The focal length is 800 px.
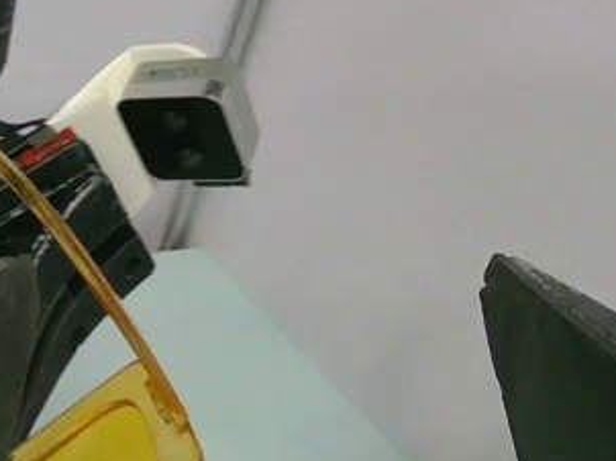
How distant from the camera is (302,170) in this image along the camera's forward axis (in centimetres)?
95.4

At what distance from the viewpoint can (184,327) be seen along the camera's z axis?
927mm

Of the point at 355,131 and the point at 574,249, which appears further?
the point at 355,131

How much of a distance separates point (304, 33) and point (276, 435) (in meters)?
0.458

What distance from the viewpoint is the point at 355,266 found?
0.905 metres

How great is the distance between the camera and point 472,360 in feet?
2.641

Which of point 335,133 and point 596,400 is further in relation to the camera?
point 335,133

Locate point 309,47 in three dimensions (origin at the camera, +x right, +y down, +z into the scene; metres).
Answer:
(0.001, -0.217, 0.936)

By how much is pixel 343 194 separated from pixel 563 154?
0.267 meters

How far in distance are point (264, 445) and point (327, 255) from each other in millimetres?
237

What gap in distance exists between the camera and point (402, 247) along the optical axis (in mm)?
858

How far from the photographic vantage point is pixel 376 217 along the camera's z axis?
88.1 centimetres

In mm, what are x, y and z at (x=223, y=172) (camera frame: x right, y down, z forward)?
(-32, -22, 302)

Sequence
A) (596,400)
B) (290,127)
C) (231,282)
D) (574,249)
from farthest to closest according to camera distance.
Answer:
(231,282)
(290,127)
(574,249)
(596,400)

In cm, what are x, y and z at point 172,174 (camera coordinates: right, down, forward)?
(-5.3, -2.2, 30.7)

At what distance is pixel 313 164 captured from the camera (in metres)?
0.942

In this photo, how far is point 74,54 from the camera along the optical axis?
2.874 ft

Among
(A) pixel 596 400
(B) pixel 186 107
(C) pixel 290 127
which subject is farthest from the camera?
(C) pixel 290 127

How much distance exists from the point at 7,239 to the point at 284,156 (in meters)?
0.727

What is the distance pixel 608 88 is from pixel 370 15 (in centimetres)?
28.3

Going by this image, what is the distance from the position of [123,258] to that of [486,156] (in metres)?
0.553

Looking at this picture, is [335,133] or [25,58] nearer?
[25,58]

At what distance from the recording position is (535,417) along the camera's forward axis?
12.5 centimetres
